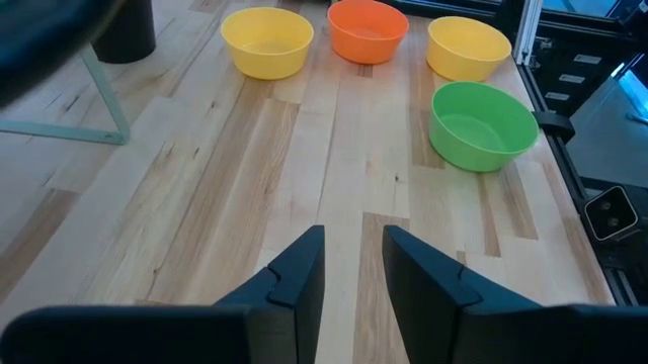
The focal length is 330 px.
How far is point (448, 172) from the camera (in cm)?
36.5
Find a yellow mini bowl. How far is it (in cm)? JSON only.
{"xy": [266, 33], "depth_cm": 46.9}
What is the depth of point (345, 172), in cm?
35.1
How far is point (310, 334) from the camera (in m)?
0.076
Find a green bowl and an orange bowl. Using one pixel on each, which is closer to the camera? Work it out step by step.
Green bowl: pixel (484, 131), depth ≈ 40.7 cm
Orange bowl: pixel (370, 25), depth ≈ 52.4 cm
Compare the depths: 40.7 < 52.4
Closer: green bowl
